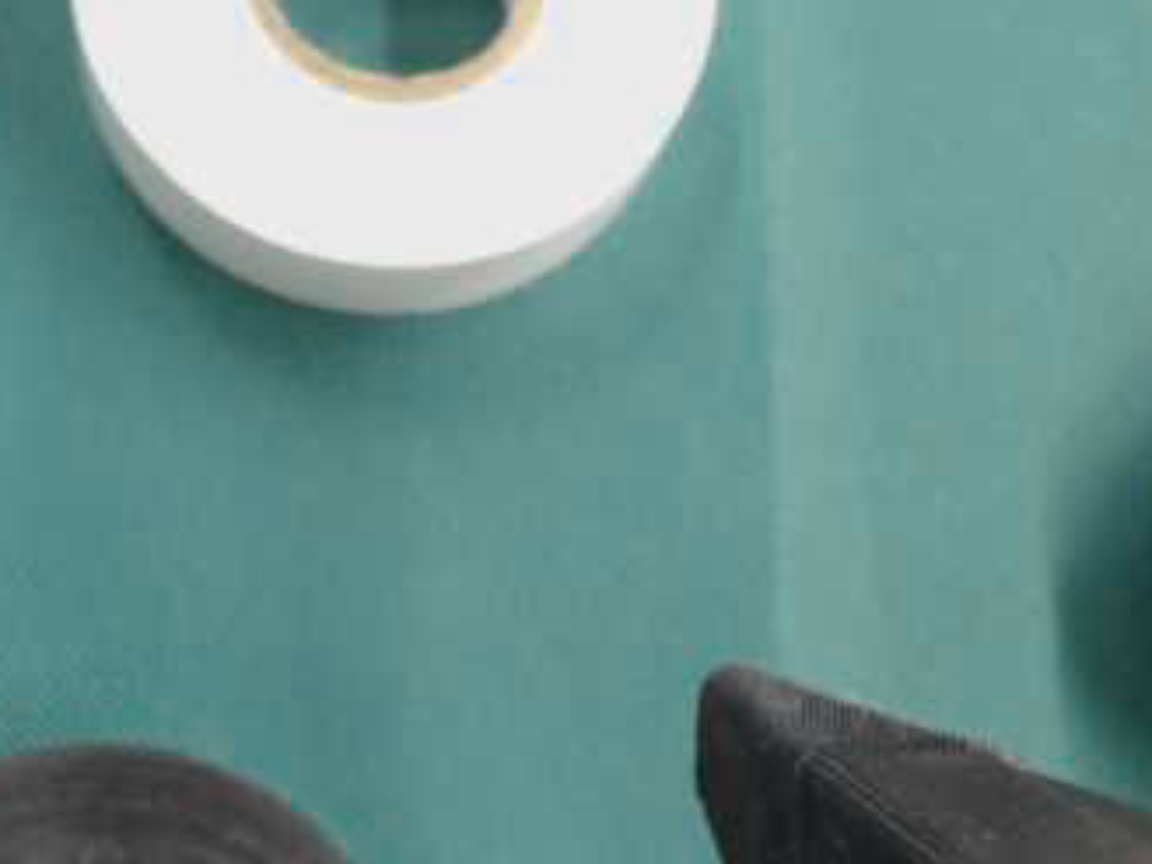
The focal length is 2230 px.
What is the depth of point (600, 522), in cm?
26.8
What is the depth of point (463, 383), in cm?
27.0
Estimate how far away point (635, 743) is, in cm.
26.4
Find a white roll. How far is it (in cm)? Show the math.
Pixel: (334, 187)
Endpoints: (85, 59), (705, 59)
Size in pixels = 705 - 85 = 620 px
Actual size ≈ 7.1 cm
Distance = focal length × actual size / size in pixels = 2230 × 7.1 / 620 = 25.5 cm
